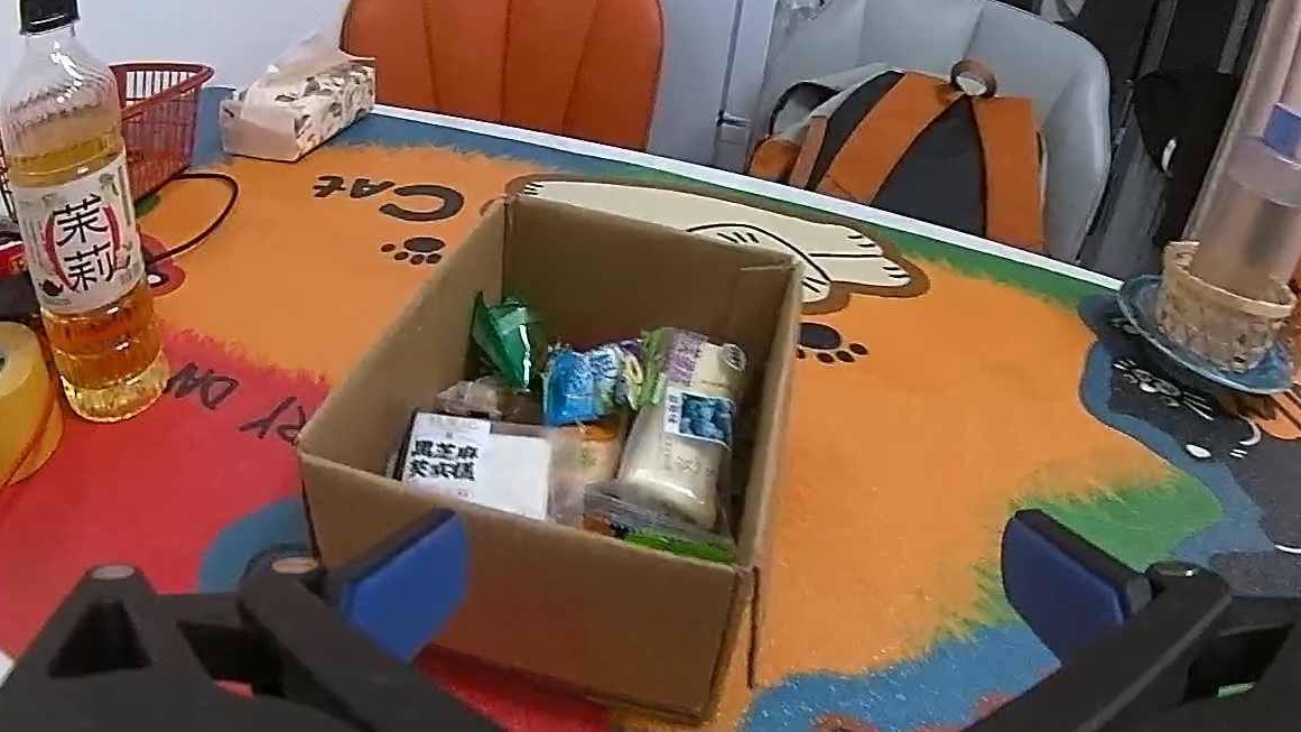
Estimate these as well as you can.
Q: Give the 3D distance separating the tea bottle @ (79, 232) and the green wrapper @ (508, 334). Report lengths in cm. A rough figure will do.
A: It comes to 22 cm.
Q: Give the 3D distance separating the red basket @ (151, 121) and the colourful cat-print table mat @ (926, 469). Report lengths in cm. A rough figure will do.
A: It comes to 62 cm.
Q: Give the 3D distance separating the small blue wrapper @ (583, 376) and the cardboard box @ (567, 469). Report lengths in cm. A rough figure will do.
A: It comes to 6 cm.
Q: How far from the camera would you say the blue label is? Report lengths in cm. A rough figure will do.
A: Close to 34 cm.
